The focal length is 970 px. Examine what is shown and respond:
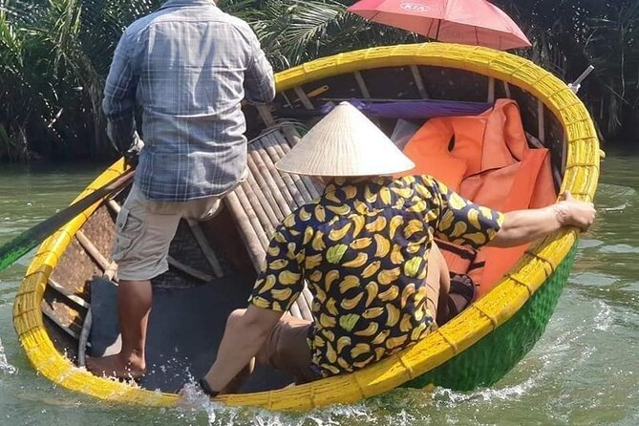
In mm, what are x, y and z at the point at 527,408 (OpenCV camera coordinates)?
(770, 722, 3576)

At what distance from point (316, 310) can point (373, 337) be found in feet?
0.67

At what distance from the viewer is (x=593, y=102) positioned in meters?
14.4

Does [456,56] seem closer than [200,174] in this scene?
No

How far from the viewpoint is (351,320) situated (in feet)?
10.0

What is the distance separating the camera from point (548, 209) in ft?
11.2

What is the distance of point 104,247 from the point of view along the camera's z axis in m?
4.70

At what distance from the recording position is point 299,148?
318 cm

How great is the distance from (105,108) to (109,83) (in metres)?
0.10

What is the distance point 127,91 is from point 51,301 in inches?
41.3

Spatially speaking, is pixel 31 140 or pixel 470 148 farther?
pixel 31 140

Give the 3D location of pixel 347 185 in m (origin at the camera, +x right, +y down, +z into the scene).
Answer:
(0.09, -0.08, 2.97)

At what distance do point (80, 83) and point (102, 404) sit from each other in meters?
11.1

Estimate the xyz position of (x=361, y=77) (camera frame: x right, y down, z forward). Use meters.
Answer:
(0.24, -0.78, 5.55)

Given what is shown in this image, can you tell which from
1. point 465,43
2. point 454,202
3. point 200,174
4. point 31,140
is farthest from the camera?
point 31,140

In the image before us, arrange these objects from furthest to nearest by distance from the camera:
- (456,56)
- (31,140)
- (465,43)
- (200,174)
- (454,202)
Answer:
(31,140), (465,43), (456,56), (200,174), (454,202)

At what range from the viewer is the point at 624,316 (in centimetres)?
486

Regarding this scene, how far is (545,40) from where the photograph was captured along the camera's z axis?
13.6 meters

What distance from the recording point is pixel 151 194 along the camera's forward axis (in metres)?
3.62

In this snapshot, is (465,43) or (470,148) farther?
(465,43)

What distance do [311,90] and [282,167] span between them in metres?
2.53

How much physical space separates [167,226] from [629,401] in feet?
6.19

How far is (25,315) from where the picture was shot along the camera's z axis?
151 inches
